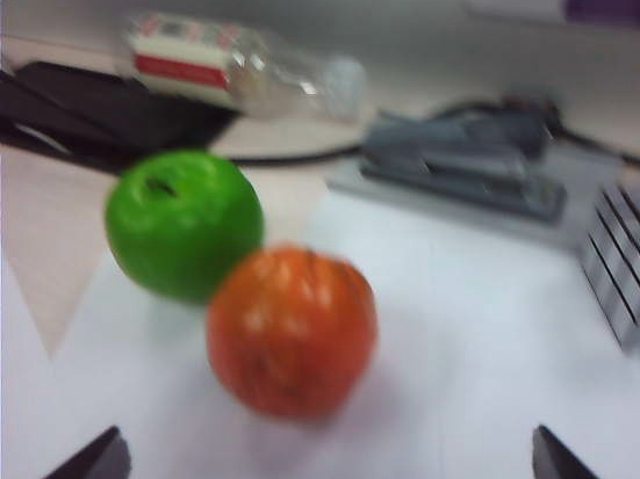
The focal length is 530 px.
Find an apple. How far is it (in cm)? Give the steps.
Pixel: (184, 222)
Opposite edges: (128, 276), (235, 165)
Apparent size = √((235 − 128)² + (276 − 165)²) = 154 px
Actual size ≈ 8.1 cm
Depth = focal length × actual size / apparent size = 530 × 8.1 / 154 = 27.9 cm
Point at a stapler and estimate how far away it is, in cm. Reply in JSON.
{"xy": [465, 167], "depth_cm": 34.1}
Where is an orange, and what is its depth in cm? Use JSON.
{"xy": [292, 329], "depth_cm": 21.0}
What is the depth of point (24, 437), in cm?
26.4
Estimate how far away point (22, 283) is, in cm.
33.6
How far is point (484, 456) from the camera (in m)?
0.24
